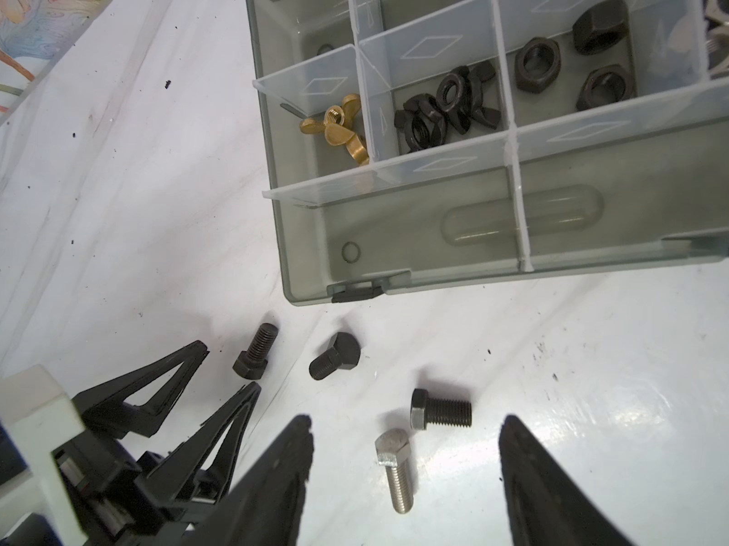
Q: If the silver screw at pixel (391, 444) were pushed toward the right edge of the photo, would it get horizontally farther from the black screw at pixel (251, 362)?
A: yes
Q: If the robot shifts sideways to the camera's right, does it go toward or away from the grey organizer box at pixel (607, 188)?
A: toward
Q: Sliding the black screw at pixel (251, 362) away from the silver screw at pixel (391, 444)? Push it right or left, as the camera sees it?
A: left
